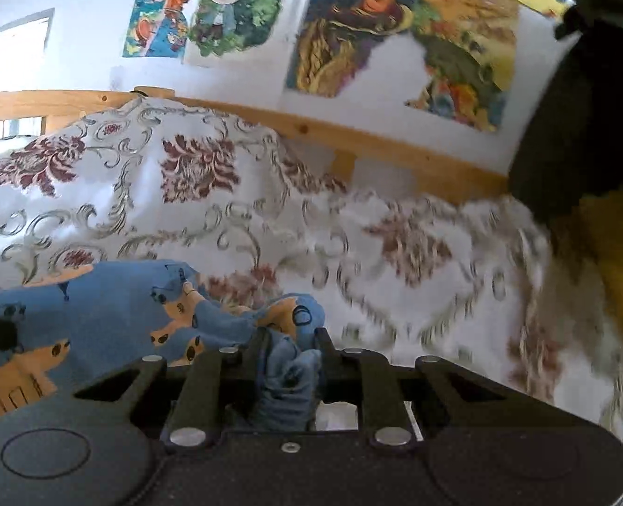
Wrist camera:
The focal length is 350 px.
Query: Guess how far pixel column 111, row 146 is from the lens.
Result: 20.1 in
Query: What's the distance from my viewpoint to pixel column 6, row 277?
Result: 10.9 in
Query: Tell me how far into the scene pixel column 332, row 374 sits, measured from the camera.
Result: 3.6 in
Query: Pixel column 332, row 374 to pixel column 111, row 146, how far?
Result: 23.1 in
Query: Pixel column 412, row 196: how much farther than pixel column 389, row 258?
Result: 10.7 in
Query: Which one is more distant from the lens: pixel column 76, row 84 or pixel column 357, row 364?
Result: Pixel column 76, row 84
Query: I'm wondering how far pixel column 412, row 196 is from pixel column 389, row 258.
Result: 12.8 in
